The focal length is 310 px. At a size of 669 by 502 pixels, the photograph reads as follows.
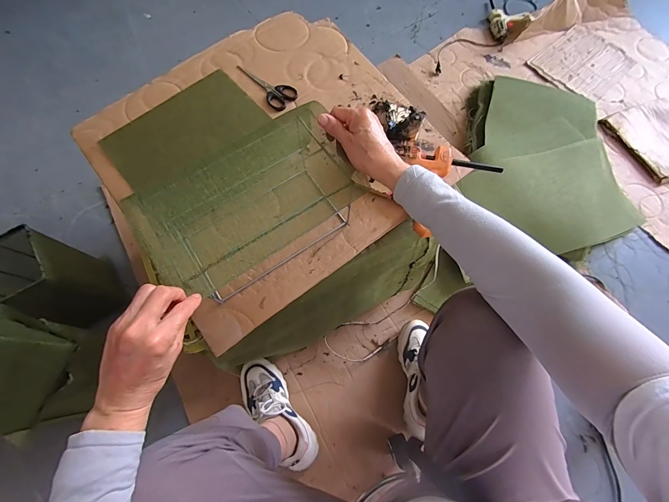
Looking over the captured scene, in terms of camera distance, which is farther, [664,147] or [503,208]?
[664,147]

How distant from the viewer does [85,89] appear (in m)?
1.093

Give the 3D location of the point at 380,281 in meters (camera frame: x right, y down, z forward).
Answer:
(0.094, 0.063, 0.647)

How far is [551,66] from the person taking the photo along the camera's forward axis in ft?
3.717

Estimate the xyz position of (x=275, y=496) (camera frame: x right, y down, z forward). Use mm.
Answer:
(-68, 284, 364)

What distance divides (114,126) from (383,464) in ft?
2.970

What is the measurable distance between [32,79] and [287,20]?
40.12 inches

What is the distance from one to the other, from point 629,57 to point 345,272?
142.4cm

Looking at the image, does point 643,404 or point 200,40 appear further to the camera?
point 200,40

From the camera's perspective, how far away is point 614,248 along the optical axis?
34.90 inches

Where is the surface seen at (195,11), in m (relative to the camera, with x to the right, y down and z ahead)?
(-0.552, -0.953, 1.248)

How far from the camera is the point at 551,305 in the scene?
298mm

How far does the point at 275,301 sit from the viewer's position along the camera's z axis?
500mm

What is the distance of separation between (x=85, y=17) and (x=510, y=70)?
5.348 ft

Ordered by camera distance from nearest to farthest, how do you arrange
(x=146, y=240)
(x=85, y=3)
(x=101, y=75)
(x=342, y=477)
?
(x=146, y=240) → (x=342, y=477) → (x=101, y=75) → (x=85, y=3)

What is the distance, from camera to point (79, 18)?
1220mm

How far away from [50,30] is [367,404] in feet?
5.619

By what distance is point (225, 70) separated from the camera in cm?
65.8

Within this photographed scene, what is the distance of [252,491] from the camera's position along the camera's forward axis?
34.4cm

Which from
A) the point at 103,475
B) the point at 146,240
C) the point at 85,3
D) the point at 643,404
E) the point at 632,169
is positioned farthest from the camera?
the point at 85,3

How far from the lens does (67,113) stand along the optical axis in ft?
3.453

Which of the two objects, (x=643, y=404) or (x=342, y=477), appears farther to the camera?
(x=342, y=477)

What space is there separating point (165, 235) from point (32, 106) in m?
1.160
